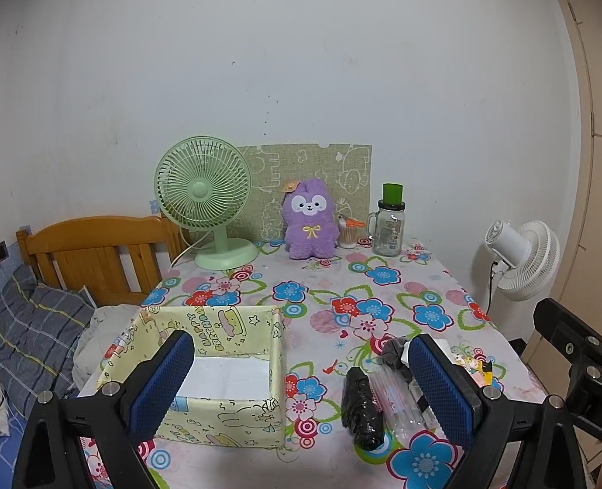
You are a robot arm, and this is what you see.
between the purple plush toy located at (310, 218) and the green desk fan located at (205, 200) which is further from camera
the purple plush toy

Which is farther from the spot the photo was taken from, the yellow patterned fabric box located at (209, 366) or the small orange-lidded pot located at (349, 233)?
the small orange-lidded pot

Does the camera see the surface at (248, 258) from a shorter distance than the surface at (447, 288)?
no

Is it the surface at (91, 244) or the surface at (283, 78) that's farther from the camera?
the surface at (91, 244)

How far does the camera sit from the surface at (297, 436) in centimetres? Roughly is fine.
approximately 25 centimeters

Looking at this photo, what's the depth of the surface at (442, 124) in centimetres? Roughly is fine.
approximately 69 centimeters

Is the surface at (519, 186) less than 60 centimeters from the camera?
no

